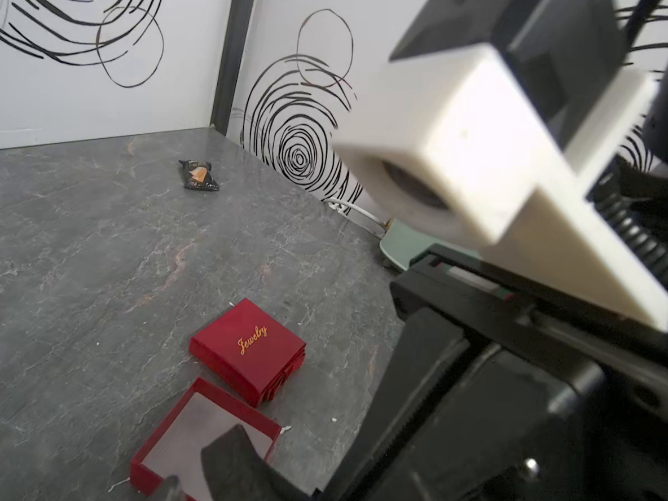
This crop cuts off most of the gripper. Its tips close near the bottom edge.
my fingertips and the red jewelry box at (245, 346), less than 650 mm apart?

yes

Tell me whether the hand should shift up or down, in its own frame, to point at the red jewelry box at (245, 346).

down

